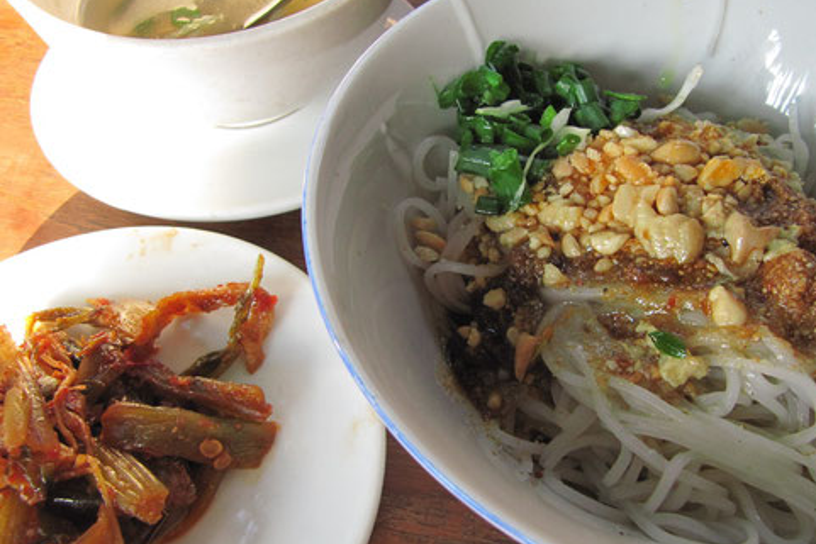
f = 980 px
Query: To grasp the scallion garnish, what opening width is needed in meters?
Result: 0.055
Query: What's the range from the camera to the rice noodle in meters?
Result: 0.267
